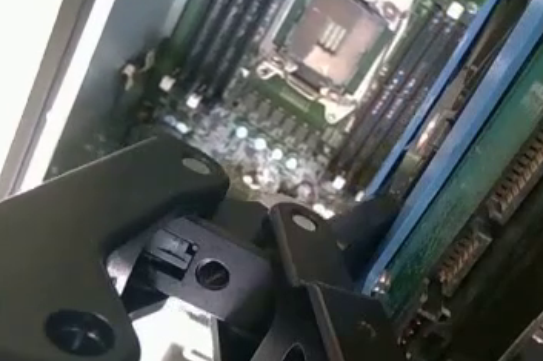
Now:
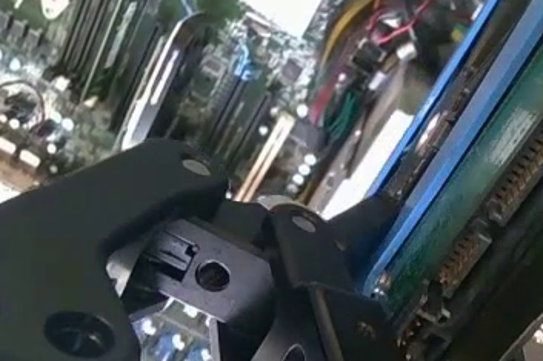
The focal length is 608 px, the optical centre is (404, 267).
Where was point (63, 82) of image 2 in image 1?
[340, 182]
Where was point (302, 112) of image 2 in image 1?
out of view
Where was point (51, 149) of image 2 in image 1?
hidden
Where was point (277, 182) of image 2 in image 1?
hidden
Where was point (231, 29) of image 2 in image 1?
hidden
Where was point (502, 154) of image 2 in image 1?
moved
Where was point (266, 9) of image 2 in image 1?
hidden
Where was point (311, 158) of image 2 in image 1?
out of view
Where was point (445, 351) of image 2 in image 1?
moved
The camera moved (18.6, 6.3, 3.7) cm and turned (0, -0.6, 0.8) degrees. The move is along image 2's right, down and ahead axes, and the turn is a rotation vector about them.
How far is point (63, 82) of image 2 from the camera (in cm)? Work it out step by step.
Match in image 1: (340, 182)
Lens distortion: small
Without the rotation = (340, 182) rotated by (0, 0.6, -0.8) degrees = (345, 183)
Shift in x = 345 - 63 = 282 px
Pixels from centre = 345 - 404 = -59 px
Depth = (focal length * move right - pixels from centre * move ahead) / shift = (608 * 18.6 - (-59) * 3.7) / 282 = (11308.8 - (-218.3)) / 282 = 11527.1 / 282 = 40.9 cm
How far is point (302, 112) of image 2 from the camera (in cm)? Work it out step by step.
Match in image 1: out of view, so can't triangulate
Depth by eye ≈ 41.8 cm
